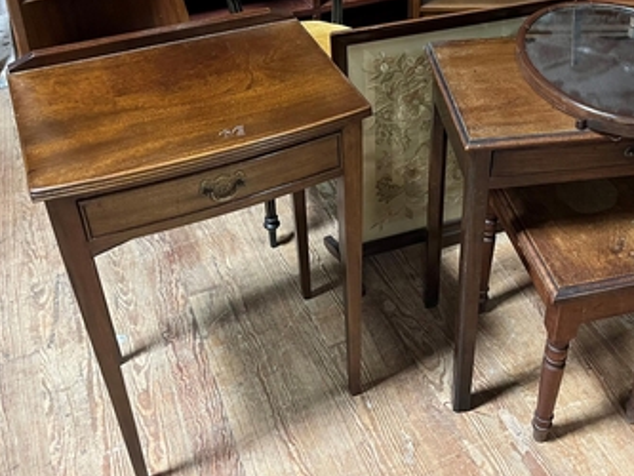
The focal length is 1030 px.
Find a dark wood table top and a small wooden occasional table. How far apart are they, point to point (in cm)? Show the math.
Dark wood table top: at (541, 120), depth ≈ 180.7 cm
Small wooden occasional table: at (185, 153), depth ≈ 166.3 cm
Offset across the image ≈ 58.7 cm
Depth offset = 180.7 - 166.3 = 14.4 cm
Total distance = sqrt(offset across the image^2 + depth offset^2) = sqrt(58.7^2 + 14.4^2) = 60.4 cm
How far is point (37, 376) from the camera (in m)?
2.153
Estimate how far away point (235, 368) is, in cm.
219.7
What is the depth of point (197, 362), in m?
2.206
